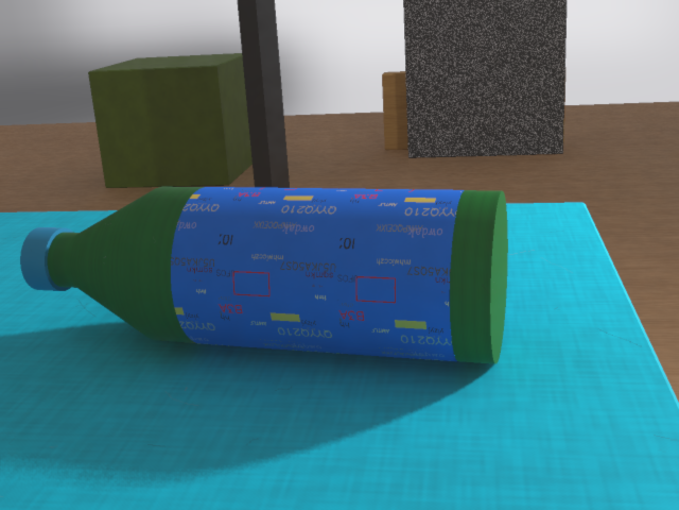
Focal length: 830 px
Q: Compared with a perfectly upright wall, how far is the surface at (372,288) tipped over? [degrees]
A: ~9 degrees
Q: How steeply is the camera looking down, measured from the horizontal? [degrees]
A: ~19 degrees
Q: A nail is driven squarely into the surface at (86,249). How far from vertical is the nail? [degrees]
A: ~60 degrees
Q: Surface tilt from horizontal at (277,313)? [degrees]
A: ~78 degrees
